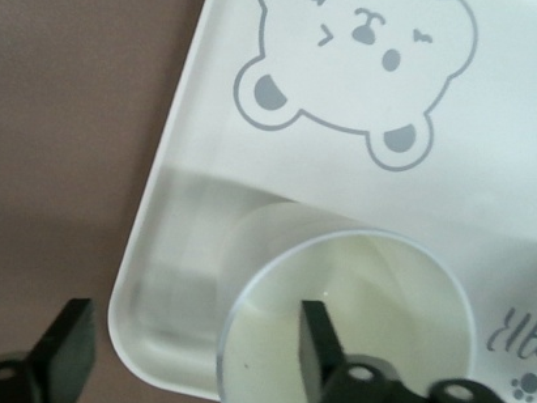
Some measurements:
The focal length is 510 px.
Does shifting the cup at (399, 309) leftward increase its distance from the gripper?
no
If the tray at (396, 73) is your reference, is the cup at (399, 309) up or down in this image?
down
Tell me: which way should the gripper move sideways to avoid the tray at (396, 73), left or right?
left
